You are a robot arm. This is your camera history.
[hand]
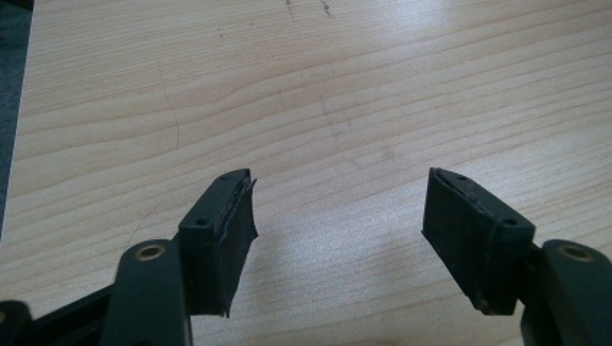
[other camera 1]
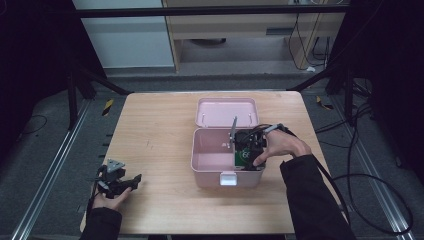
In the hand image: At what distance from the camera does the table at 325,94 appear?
around 6.5 in
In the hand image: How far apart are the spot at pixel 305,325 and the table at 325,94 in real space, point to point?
around 4.3 in
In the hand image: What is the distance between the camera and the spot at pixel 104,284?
around 4.9 in
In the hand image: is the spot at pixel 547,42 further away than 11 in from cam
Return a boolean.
false
